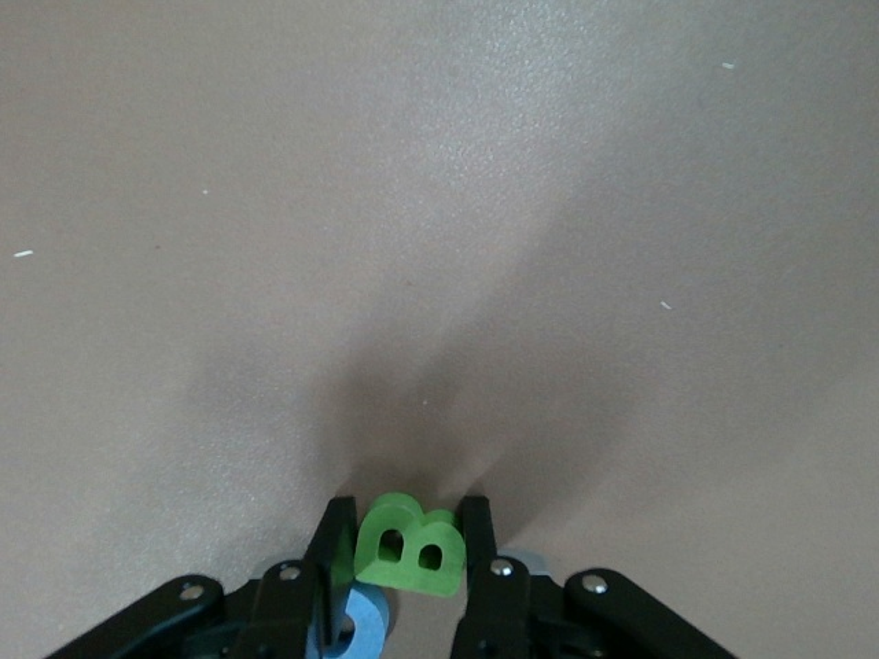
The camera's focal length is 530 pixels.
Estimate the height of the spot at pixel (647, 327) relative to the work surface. 0.000 metres
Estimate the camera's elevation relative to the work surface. 0.150 metres
